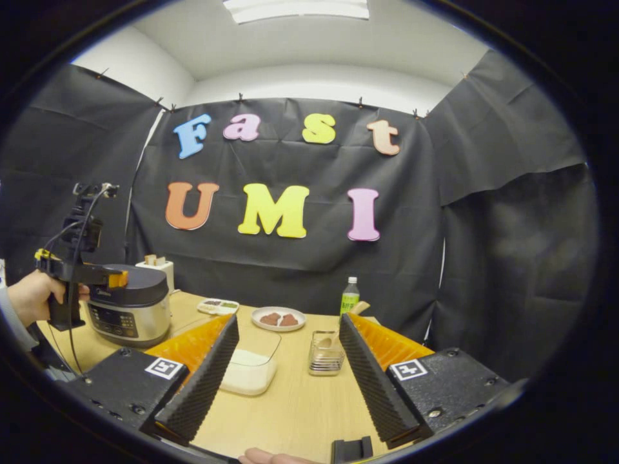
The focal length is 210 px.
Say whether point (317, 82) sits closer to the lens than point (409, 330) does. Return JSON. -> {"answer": false}
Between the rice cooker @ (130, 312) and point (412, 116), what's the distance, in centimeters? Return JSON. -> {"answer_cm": 177.7}
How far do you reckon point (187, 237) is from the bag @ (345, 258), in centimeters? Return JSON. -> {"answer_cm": null}
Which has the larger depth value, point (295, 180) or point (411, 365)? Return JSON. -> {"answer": "point (295, 180)"}
